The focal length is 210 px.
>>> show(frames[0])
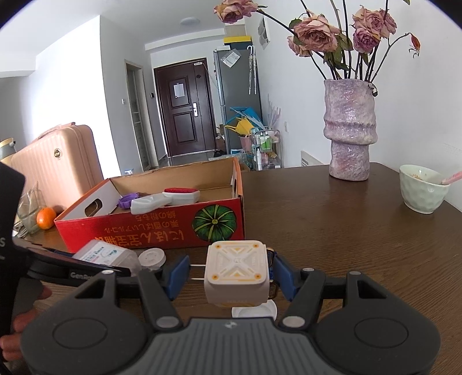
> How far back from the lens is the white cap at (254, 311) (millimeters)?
179 mm
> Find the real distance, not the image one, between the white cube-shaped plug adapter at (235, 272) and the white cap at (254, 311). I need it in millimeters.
81 mm
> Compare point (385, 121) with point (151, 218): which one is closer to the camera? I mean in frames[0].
point (151, 218)
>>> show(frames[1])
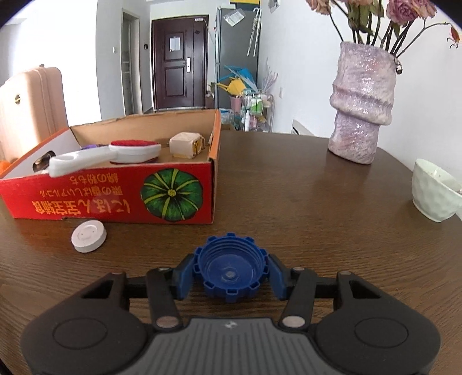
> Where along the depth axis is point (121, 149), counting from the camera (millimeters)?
228 mm
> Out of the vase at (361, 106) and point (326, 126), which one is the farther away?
point (326, 126)
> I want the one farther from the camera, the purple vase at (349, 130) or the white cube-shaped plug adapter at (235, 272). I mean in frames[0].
the purple vase
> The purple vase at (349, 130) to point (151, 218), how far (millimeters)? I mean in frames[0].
431 mm
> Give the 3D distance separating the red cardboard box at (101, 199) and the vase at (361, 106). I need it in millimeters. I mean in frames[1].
422 mm
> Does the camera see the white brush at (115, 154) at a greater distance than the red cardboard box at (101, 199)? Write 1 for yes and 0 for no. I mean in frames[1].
1
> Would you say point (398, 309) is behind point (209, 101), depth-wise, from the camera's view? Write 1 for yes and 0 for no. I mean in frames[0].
0
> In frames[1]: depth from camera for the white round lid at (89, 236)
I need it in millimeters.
183 mm
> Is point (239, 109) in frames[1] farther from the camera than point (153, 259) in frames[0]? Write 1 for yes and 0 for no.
1
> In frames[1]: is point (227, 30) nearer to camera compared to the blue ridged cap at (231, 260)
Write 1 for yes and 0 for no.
0
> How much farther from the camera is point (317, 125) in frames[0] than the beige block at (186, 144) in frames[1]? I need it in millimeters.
777 mm
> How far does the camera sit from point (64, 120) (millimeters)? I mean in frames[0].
2151 mm
